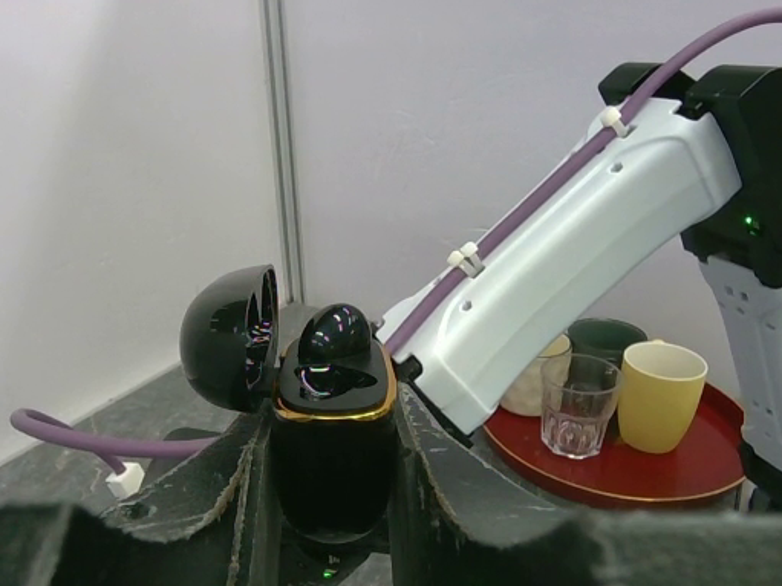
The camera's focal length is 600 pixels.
Guess the length of the yellow ceramic cup near x=664, y=374. (in millimeters) Roughly is fine. Number only.
Answer:
118
I'd like the distance from the camera to the yellow ceramic cup near x=664, y=374. (in millimeters) Roughly is fine. Number only.
Answer:
638
Report the point-to-point distance between the dark green cup near x=600, y=337 and the yellow ceramic cup near x=664, y=374. (in millimeters) Roughly is fine. Number only.
Answer:
102
distance camera the dark green cup near x=600, y=337
(in millimeters) Roughly is fine. Number only.
Answer:
728
